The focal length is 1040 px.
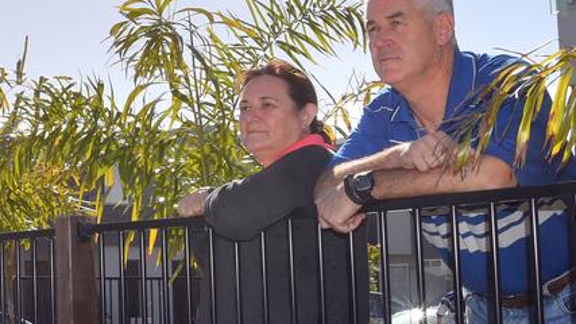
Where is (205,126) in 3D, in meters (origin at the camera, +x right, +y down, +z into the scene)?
(-0.49, -0.21, 6.20)

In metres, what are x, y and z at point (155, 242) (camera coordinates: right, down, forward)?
(-0.79, 0.48, 6.25)

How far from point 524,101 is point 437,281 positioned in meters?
13.5

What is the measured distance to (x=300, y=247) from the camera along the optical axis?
2840 millimetres

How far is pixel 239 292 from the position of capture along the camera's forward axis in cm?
283

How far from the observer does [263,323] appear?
281cm

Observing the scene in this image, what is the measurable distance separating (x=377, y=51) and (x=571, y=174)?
58cm

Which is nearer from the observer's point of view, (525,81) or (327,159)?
(525,81)

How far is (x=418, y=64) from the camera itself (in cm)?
268

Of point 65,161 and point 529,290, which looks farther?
point 65,161

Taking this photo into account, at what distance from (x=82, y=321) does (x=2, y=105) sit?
4.23 m

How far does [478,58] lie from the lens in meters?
2.72

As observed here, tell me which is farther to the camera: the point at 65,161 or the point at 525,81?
the point at 65,161

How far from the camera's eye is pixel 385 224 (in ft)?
8.01

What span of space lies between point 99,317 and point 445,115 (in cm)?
147

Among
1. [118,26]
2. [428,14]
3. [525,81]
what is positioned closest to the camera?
[525,81]

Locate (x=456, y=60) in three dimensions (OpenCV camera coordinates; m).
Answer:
(0.44, -0.26, 2.71)

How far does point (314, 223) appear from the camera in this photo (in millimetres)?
2731

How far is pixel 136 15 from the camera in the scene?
602cm

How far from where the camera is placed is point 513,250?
2.49 meters

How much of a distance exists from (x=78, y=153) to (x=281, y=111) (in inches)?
140

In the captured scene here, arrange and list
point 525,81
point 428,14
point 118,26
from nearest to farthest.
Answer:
point 525,81 < point 428,14 < point 118,26

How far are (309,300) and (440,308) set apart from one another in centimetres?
37
